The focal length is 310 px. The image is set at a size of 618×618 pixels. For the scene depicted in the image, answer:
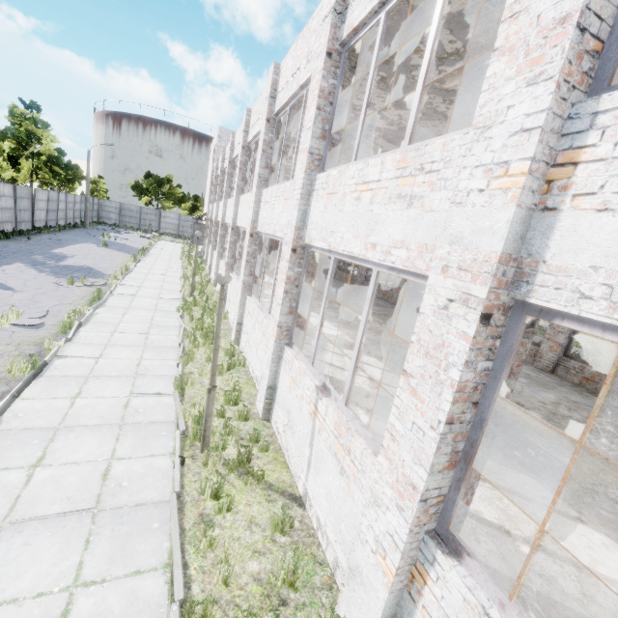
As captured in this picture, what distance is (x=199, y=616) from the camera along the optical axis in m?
3.18

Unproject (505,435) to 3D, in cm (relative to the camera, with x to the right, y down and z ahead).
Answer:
(392, 252, 617)

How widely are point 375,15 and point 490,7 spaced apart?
5.36ft

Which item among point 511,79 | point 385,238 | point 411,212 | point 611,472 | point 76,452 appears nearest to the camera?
point 511,79

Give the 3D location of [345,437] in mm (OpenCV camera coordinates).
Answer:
(487, 1734, 4156)

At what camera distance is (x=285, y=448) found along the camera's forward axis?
613 centimetres

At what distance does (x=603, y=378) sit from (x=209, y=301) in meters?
15.8

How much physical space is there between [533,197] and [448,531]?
2.81m

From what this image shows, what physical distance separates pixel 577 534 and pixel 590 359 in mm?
22143

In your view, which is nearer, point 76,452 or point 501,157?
point 501,157

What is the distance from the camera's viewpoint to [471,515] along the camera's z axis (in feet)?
13.1

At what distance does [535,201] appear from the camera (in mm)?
2141

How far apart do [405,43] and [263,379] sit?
7252 mm

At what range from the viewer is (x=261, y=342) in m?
8.48

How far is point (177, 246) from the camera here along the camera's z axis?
37.6 m

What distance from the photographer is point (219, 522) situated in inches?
178

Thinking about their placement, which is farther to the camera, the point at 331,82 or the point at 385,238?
the point at 331,82

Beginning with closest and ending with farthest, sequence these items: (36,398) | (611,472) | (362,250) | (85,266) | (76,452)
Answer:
1. (362,250)
2. (76,452)
3. (611,472)
4. (36,398)
5. (85,266)

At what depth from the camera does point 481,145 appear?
238cm

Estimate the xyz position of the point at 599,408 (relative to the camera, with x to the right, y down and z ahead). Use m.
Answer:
(8.04, 2.77, 8.56)

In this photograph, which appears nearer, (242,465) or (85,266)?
(242,465)

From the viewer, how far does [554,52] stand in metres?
1.95

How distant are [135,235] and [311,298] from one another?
42.9 meters
